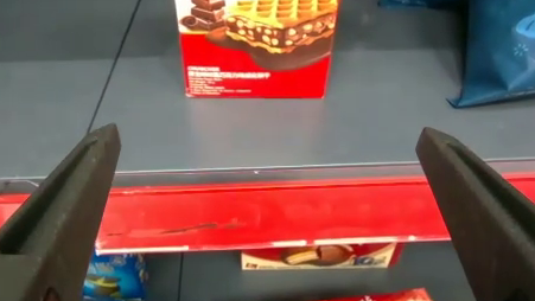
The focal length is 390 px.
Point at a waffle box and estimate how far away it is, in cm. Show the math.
Location: (258, 14)
Edges: (178, 17), (336, 17)
Size in the image = 336 − 178 = 158 px
True size ≈ 9.6 cm
Distance = focal length × true size ÷ size in the image = 390 × 9.6 ÷ 158 = 23.7 cm
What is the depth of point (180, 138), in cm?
24.5
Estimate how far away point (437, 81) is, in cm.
28.9
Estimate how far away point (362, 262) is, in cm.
64.4
